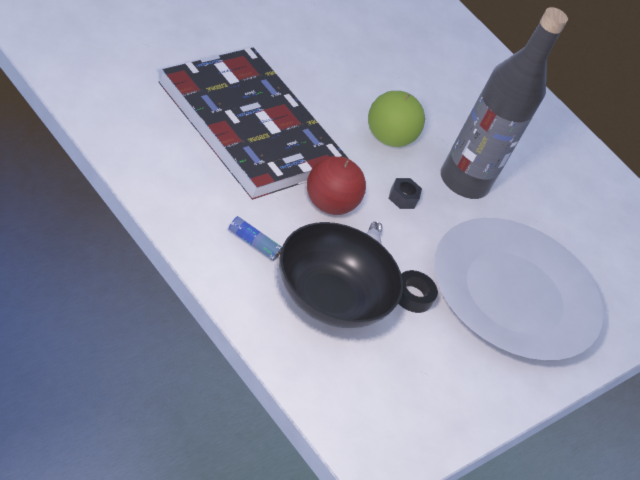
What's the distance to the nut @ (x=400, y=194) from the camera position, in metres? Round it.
1.8
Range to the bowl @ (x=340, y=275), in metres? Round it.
1.7
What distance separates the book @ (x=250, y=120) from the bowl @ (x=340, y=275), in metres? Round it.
0.3
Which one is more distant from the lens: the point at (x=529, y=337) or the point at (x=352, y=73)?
point at (x=352, y=73)
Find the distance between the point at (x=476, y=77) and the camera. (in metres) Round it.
2.1
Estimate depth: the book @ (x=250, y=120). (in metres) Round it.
1.8
